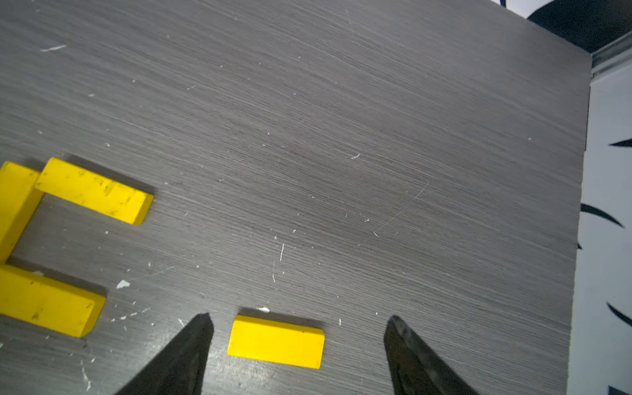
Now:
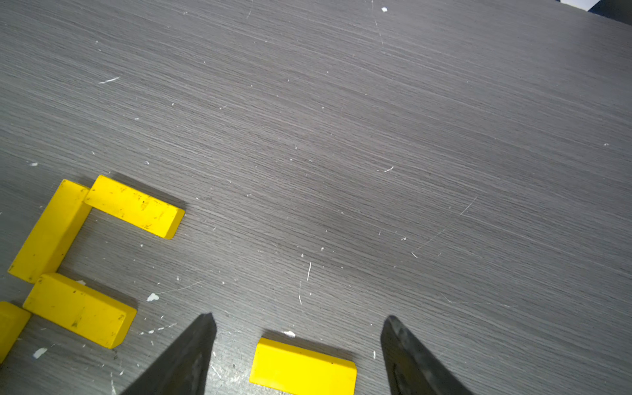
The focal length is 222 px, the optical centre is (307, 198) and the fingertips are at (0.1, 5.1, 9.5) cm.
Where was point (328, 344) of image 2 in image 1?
[299, 316]
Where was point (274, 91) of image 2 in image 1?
[245, 73]
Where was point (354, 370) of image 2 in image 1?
[323, 336]
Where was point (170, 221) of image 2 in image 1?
[138, 207]
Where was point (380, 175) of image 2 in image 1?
[347, 162]
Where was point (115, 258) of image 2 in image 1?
[76, 247]
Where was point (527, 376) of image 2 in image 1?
[460, 329]
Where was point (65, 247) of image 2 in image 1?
[14, 236]
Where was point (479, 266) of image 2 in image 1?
[428, 242]
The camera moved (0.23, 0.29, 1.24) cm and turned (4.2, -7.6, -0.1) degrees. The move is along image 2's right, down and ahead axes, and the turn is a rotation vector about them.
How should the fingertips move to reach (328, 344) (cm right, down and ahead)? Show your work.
Match in image 1: (299, 316)
Lens distortion: small
With the camera's turn undone = (299, 316) rotated by (-4.2, 7.6, 0.1) degrees = (329, 338)
Shift in y = 338 - 344 = -6 px, too small to triangulate
Estimated depth ≈ 20.6 cm
Right of the camera ≈ 2.0 cm
Down from the camera ≈ 12.6 cm
Offset = (right, down, depth) - fingertips = (2.0, 12.6, 20.6) - (0.1, 5.1, 9.5) = (1.9, 7.5, 11.1) cm
Would closing now pinch that exact spot? no
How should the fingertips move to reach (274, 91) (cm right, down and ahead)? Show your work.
Match in image 1: (245, 73)
Lens distortion: small
With the camera's turn undone = (245, 73) rotated by (-4.2, 7.6, 0.1) degrees = (278, 97)
Shift in y = 97 - 91 = 6 px, too small to triangulate
Estimated depth ≈ 26.7 cm
Right of the camera ≈ -3.9 cm
Down from the camera ≈ -12.1 cm
Offset = (right, down, depth) - fingertips = (-3.9, -12.1, 26.7) - (0.1, 5.1, 9.5) = (-4.0, -17.2, 17.2) cm
Would closing now pinch that exact spot? no
